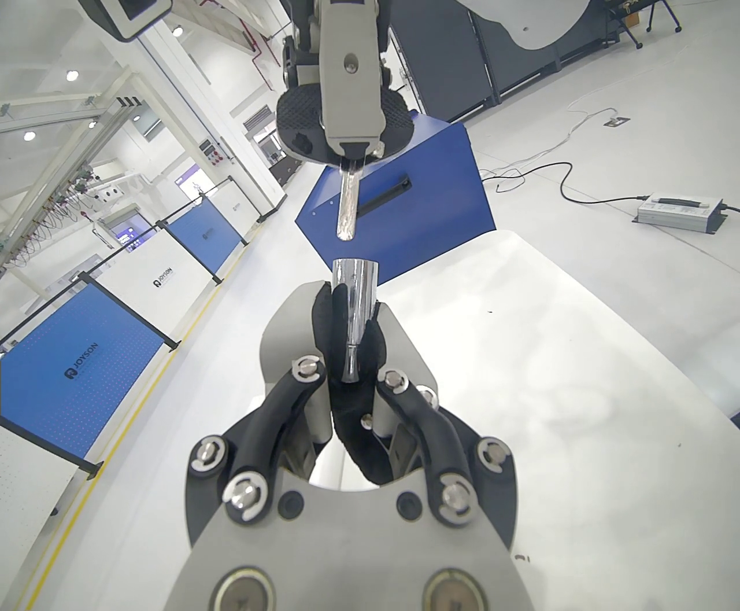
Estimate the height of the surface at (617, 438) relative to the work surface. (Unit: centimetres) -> 0.0
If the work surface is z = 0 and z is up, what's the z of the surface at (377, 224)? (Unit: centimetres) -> 11.4
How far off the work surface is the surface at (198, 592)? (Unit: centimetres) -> 28.7
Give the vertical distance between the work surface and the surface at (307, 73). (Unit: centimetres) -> 35.5
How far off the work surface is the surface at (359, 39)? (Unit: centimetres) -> 35.1
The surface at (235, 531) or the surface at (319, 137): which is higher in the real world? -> surface at (319, 137)
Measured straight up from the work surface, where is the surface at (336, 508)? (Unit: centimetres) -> 27.6
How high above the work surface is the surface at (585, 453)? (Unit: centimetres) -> 0.0
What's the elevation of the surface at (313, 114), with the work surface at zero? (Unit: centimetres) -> 34.0
